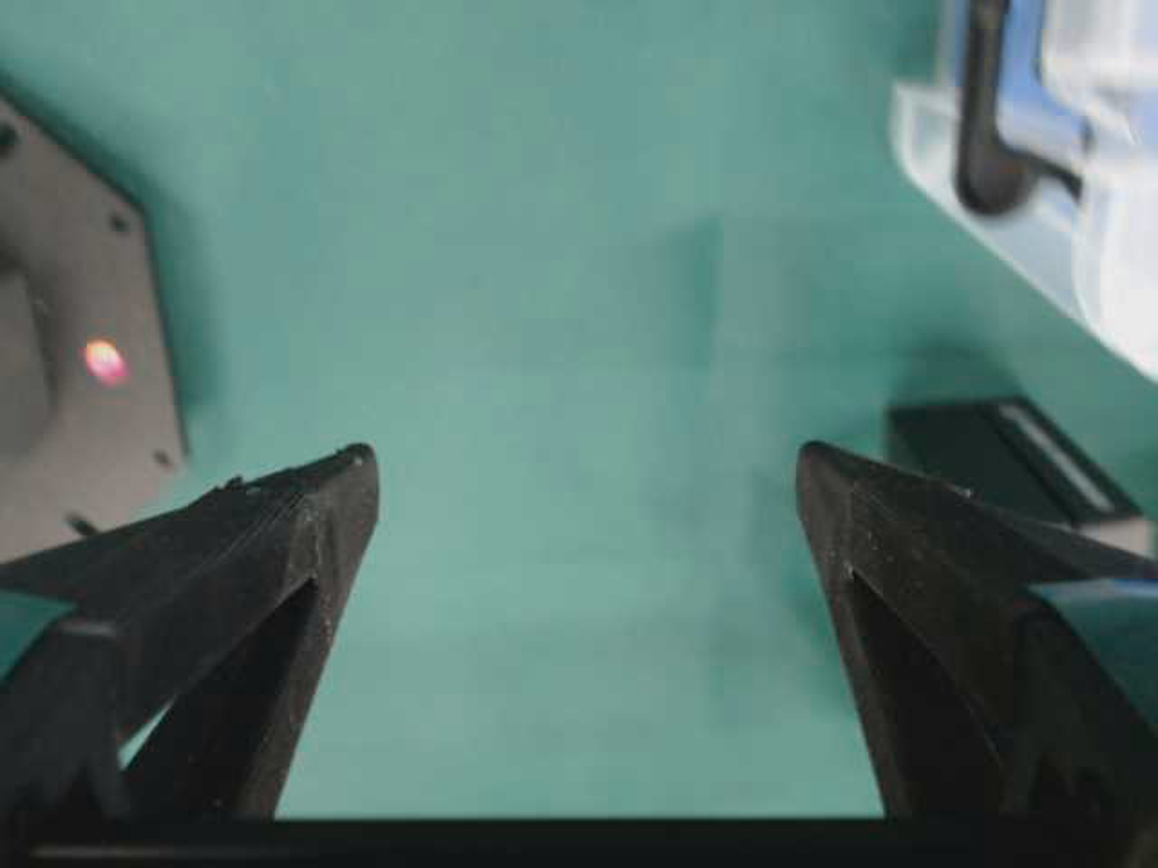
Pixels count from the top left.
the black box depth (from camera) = 364 mm.
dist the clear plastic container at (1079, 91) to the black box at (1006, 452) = 173 mm.
